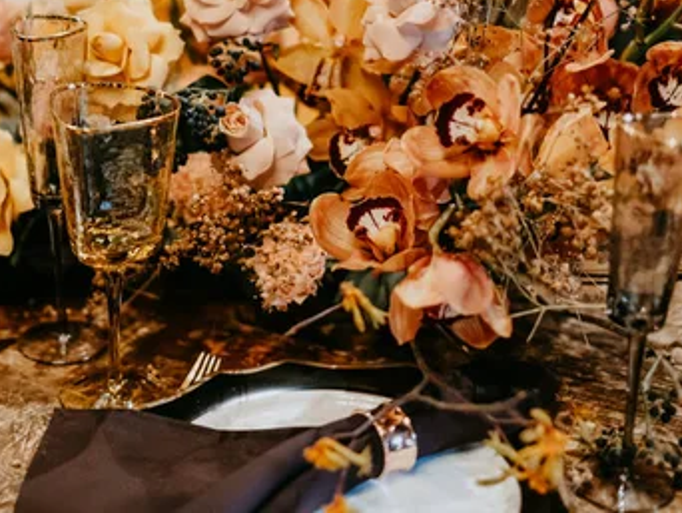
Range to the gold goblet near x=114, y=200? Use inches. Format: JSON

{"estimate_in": 49.3}

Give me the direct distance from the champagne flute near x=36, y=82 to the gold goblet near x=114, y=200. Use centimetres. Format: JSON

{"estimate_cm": 10.7}

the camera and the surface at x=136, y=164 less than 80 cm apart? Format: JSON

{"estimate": false}

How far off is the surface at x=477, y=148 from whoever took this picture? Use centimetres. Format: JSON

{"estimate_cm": 123.0}

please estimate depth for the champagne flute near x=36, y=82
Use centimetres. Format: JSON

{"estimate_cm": 131.4}

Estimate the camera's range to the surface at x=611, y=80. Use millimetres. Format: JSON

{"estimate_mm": 1298}

